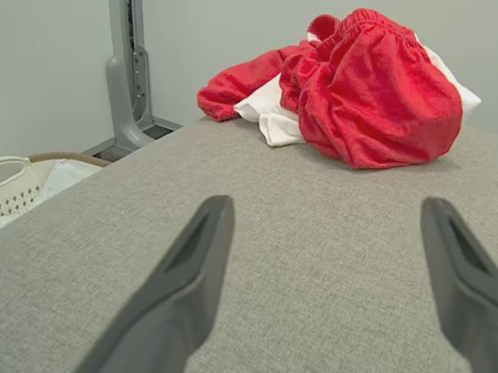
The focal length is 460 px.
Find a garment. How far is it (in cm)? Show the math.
Pixel: (373, 101)
Edges: (316, 146), (378, 13)
Size in pixels = √((378 − 316)² + (146 − 13)²) = 147 px
Real size ≈ 12.2 cm
Distance = focal length × real size / size in pixels = 460 × 12.2 / 147 = 38.2 cm
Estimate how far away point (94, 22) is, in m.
0.83
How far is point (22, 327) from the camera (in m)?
0.24
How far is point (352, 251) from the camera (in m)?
0.31
